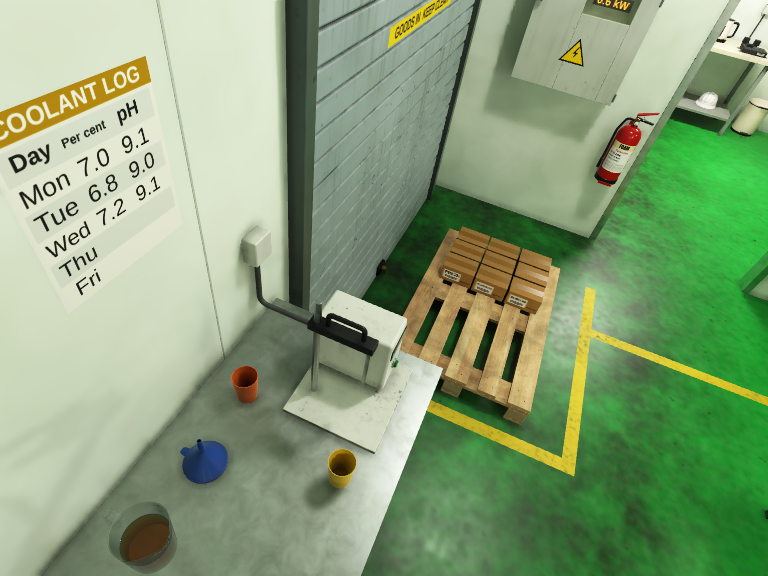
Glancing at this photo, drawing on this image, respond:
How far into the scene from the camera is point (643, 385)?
106.82 inches

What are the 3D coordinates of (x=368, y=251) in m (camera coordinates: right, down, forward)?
(-0.087, -0.206, 2.604)

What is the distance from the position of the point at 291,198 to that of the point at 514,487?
168.8 centimetres

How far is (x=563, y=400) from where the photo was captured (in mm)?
2562

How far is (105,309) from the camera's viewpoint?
2.972 feet

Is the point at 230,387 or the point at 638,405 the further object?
the point at 638,405

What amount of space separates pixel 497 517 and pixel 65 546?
1659 millimetres

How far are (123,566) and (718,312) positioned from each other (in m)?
3.719

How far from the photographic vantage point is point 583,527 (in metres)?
2.096

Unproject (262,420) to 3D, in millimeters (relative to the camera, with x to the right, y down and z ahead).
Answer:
(-353, 384, 1340)

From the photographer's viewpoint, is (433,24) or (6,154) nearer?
(6,154)

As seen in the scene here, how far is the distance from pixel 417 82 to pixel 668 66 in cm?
166.7

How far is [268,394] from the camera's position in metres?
1.400

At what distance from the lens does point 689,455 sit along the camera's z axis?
2.431 meters

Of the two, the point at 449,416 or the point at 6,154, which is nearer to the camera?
the point at 6,154

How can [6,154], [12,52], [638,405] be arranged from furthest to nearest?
[638,405] → [6,154] → [12,52]

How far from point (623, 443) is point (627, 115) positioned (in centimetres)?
205.9

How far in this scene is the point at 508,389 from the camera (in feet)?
7.920

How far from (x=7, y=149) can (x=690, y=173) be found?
5.546m

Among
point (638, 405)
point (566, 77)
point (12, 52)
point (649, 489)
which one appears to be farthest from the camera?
point (566, 77)

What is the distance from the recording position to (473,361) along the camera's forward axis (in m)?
2.482

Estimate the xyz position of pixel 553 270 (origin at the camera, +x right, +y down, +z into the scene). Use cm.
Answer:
(114.0, -11.8, 310.4)

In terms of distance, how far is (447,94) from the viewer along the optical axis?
297.8 centimetres
